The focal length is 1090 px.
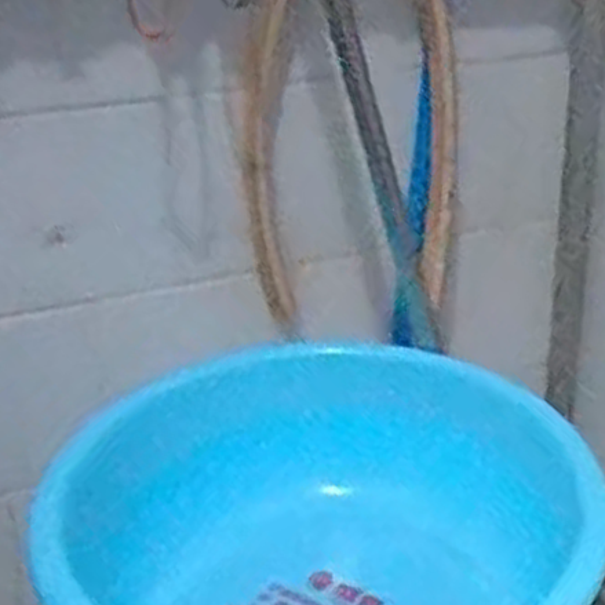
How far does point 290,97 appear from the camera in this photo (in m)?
0.855

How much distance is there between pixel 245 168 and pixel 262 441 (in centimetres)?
23.7

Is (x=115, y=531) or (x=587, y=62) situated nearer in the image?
(x=115, y=531)

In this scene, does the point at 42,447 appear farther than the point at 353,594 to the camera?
Yes

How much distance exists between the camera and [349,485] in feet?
2.589

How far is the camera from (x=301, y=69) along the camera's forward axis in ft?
2.756

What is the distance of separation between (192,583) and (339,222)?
1.117 ft

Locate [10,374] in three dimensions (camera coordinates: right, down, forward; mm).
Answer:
(-233, 57, 884)

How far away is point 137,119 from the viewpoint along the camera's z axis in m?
0.829

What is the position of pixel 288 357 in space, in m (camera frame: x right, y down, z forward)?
(-0.010, 0.040, 0.802)

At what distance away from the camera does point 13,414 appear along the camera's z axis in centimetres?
89.7

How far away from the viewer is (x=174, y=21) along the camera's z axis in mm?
777

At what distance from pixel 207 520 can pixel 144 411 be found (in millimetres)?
87

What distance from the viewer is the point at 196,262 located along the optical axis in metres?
0.927

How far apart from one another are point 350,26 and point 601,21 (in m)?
0.199

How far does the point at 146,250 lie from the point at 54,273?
7.8cm

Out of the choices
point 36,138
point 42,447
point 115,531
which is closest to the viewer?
point 115,531

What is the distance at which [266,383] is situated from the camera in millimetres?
795

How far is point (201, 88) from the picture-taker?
82.9 centimetres

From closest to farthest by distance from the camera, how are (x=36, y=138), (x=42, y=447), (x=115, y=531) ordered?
1. (x=115, y=531)
2. (x=36, y=138)
3. (x=42, y=447)

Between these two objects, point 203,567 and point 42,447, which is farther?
point 42,447

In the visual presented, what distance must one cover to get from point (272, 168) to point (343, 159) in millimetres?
60

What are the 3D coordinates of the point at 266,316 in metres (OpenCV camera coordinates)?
(-0.032, 0.012, 0.982)
